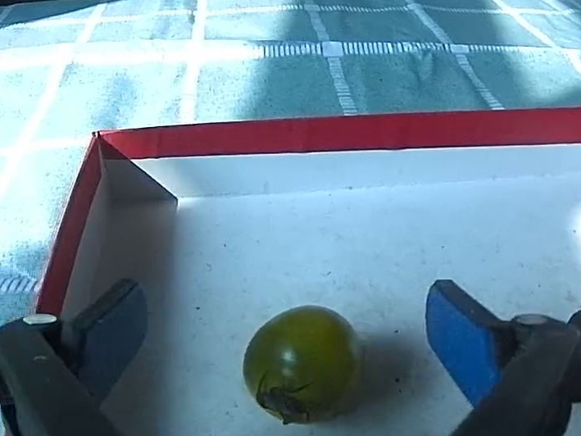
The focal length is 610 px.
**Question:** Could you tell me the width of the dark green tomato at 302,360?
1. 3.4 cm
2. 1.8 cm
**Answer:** 1.

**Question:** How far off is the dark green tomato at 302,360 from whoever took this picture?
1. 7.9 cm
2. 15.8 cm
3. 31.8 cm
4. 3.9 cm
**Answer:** 2.

